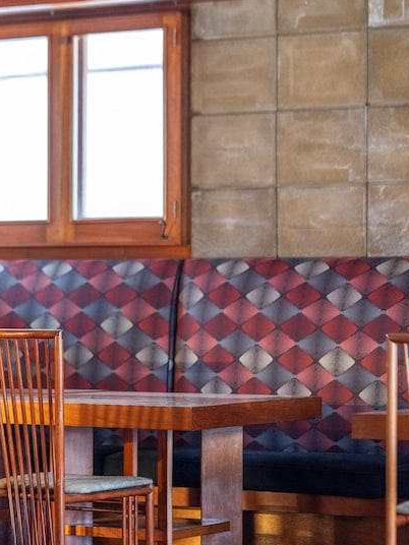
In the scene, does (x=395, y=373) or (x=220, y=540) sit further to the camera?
(x=220, y=540)

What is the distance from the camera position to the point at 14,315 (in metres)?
6.88

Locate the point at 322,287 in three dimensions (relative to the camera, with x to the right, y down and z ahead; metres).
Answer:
(0.50, 0.06, 6.35)

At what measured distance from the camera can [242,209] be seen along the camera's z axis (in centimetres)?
680

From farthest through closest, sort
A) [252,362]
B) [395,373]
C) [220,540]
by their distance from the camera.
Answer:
1. [252,362]
2. [220,540]
3. [395,373]

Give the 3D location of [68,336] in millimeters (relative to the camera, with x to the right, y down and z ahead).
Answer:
(-614, 287, 6769)

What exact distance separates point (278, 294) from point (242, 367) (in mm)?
348

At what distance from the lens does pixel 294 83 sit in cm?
672

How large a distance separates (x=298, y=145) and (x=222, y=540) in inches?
79.9

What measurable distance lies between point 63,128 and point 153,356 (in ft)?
4.20

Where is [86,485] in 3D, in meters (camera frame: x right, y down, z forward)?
(-0.39, 0.70, 4.93)

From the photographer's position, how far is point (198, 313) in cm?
656

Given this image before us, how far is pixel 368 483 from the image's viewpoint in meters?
5.61

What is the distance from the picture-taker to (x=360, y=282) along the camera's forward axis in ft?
20.6

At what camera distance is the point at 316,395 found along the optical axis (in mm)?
6250

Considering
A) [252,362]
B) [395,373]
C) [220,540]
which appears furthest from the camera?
[252,362]

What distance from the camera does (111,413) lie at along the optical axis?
5027 mm

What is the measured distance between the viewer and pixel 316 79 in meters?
6.67

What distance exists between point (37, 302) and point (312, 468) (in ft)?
5.70

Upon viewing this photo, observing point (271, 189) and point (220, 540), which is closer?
point (220, 540)

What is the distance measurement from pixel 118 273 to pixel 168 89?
2.91 ft

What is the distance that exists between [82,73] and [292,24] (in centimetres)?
108
